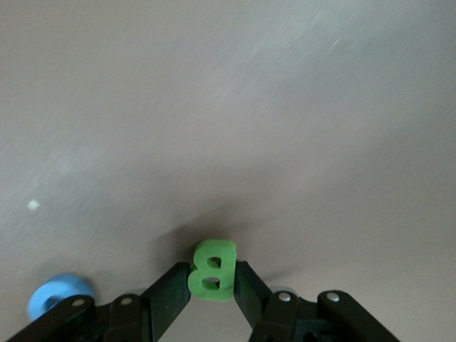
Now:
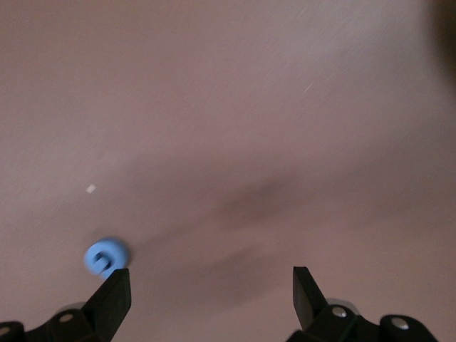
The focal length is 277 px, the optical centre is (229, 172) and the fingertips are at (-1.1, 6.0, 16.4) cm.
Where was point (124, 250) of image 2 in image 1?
[87, 290]
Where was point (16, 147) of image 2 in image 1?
out of view
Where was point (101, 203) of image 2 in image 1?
[50, 225]
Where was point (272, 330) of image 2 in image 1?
out of view
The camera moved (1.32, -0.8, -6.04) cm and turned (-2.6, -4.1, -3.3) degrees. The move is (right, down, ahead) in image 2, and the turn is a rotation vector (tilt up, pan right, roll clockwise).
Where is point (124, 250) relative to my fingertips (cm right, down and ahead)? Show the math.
Match in image 1: (87, 290)
Lens distortion: small
With the camera's turn undone = (87, 290) rotated by (2.6, 4.1, 3.3) degrees = (108, 264)
Parallax in x = 108 − 124 = -16 px
Pixels from centre = 108 − 229 = -121 px
Depth = (focal length × move right − pixels from centre × move ahead) ÷ parallax = (277 × 1.32 − (-121) × (-6.04)) ÷ (-16) = (365.64 − 730.84) ÷ (-16) = -365.2 ÷ (-16) = 22.8 cm
Right of the camera = (x − centre x) × depth ÷ focal length = (124 − 229) × 22.8 ÷ 277 = -8.6 cm
Down from the camera = (y − centre y) × depth ÷ focal length = (250 − 172) × 22.8 ÷ 277 = 6.4 cm
Offset = (right, down, depth) − fingertips = (-8.6, 6.4, 22.8) − (-1.1, 6.0, 16.4) = (-7.5, 0.4, 6.4) cm
Is that point where the fingertips would close? no
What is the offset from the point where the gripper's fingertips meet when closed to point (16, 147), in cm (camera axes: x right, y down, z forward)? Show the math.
Match in image 1: out of view, so can't triangulate
Estimated depth ≈ 21.7 cm
Right of the camera ≈ -17.0 cm
Down from the camera ≈ -2.0 cm
Offset = (right, down, depth) − fingertips = (-17.0, -2.0, 21.7) − (-1.1, 6.0, 16.4) = (-15.9, -8.0, 5.3) cm
Is that point where the fingertips would close? no
